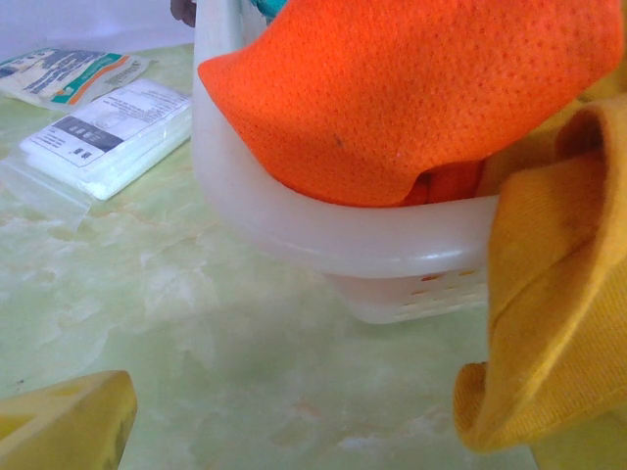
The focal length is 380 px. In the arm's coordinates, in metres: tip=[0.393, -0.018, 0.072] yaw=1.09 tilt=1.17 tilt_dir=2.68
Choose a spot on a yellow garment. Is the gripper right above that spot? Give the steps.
Yellow garment: at (549, 294)
Spot straight below the gripper: (331, 447)
Gap right in the image ≈ 0.039 m
Gap up in the image ≈ -0.002 m
Image right, in the arm's axes = (cos(yaw), sin(yaw)) = (cos(1.09), sin(1.09)) = (0.462, 0.887)
Image up, in the arm's axes = (-sin(yaw), cos(yaw)) = (-0.887, 0.462)
Move = gap right * image right + gap up * image up = 0.039 * (0.462, 0.887) + (-0.002) * (-0.887, 0.462) = (0.020, 0.034) m
Goal = tip + move = (0.393, -0.018) + (0.020, 0.034) = (0.413, 0.016) m
Distance to move = sqrt(0.020^2 + 0.034^2) = 0.039 m
Lined up (within 0.02 m)? 0.039 >= 0.02, so no
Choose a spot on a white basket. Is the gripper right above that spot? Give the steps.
White basket: at (323, 230)
Spot straight below the gripper: (331, 447)
Gap right in the image ≈ 0.002 m
Gap up in the image ≈ 0.019 m
Image right, in the arm's axes = (cos(yaw), sin(yaw)) = (cos(1.09), sin(1.09)) = (0.462, 0.887)
Image up, in the arm's axes = (-sin(yaw), cos(yaw)) = (-0.887, 0.462)
Move = gap right * image right + gap up * image up = 0.002 * (0.462, 0.887) + 0.019 * (-0.887, 0.462) = (-0.016, 0.011) m
Goal = tip + move = (0.393, -0.018) + (-0.016, 0.011) = (0.377, -0.007) m
Distance to move = sqrt((-0.016)^2 + 0.011^2) = 0.019 m
Lined up (within 0.02 m)? 0.019 < 0.02, so yes
